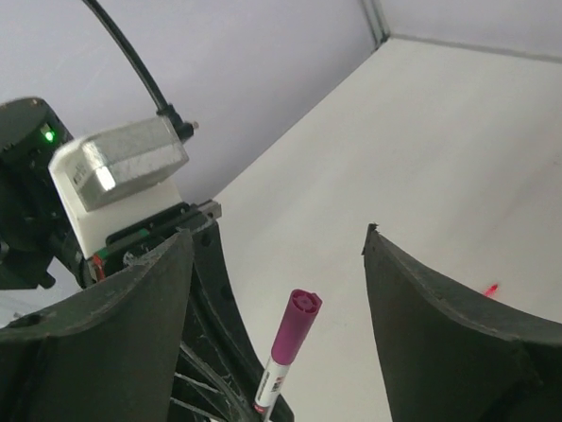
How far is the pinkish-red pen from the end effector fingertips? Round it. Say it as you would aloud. Three centimetres
